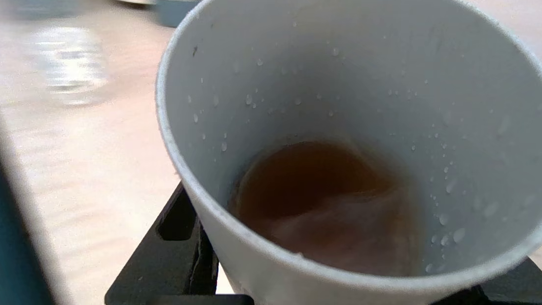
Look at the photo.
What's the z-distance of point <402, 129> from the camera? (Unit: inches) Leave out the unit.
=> 3.7
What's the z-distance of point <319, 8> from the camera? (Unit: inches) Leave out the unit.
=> 3.2
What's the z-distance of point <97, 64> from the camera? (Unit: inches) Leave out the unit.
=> 16.8
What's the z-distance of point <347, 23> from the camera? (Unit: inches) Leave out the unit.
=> 3.3
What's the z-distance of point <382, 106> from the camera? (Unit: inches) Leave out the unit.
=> 3.7
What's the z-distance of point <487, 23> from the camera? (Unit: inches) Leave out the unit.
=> 2.5
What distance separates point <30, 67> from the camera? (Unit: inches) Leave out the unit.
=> 20.2
